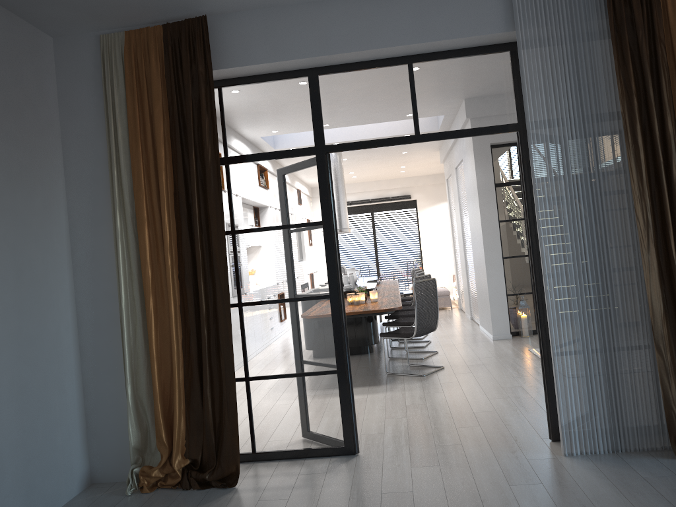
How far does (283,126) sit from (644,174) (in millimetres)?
2342

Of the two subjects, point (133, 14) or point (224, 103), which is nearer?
point (133, 14)

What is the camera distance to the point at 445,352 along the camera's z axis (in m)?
7.50

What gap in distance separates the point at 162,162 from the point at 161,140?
151 mm

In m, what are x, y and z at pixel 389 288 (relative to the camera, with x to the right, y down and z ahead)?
(0.77, 0.76, 8.80)

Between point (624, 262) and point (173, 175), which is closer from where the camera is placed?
point (624, 262)

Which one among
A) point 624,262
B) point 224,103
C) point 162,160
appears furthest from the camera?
point 224,103

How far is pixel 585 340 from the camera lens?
11.9ft

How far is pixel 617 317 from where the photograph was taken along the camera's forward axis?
3.62 meters

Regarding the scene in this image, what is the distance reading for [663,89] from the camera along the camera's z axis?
3.57 metres

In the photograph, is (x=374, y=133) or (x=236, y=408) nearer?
(x=236, y=408)

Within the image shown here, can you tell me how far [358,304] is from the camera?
6.62 m

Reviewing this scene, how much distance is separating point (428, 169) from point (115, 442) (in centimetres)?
1229

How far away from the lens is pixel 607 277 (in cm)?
363

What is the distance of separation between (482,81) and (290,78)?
4.36 feet

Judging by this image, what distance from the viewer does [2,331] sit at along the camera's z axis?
325 cm

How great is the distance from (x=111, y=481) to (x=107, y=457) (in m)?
0.17

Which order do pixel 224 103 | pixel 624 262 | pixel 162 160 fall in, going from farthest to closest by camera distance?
1. pixel 224 103
2. pixel 162 160
3. pixel 624 262

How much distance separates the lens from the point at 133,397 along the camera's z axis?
151 inches

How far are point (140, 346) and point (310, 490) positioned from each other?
4.73 ft

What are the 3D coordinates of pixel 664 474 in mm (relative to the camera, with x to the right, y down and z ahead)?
(1802, 1304, 3230)

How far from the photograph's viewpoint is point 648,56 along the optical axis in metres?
3.60

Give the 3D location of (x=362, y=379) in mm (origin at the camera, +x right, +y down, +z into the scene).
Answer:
(262, 1542, 6366)
